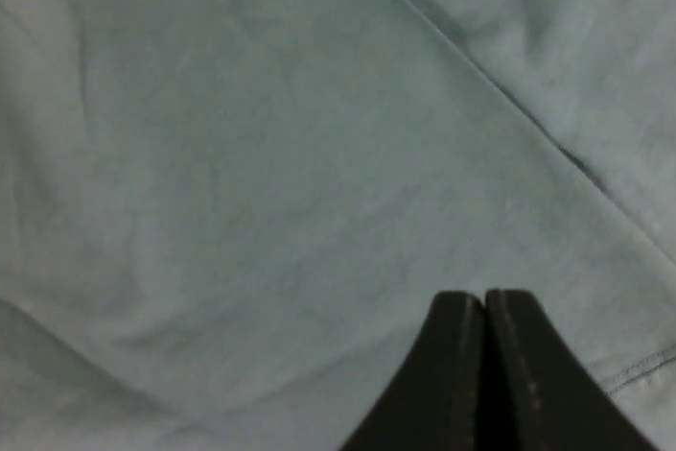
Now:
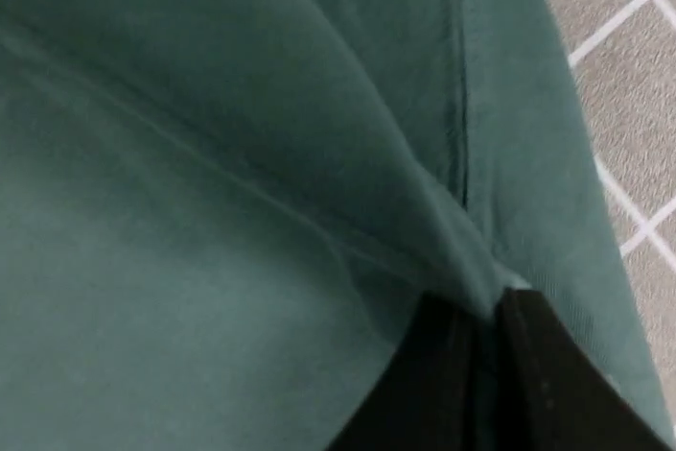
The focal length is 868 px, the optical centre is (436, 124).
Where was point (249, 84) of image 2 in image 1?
out of view
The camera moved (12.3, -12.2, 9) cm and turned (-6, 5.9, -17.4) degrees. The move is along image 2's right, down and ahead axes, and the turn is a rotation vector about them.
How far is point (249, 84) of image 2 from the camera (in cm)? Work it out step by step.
Match in image 1: out of view, so can't triangulate
Depth by eye ≈ 17.5 cm
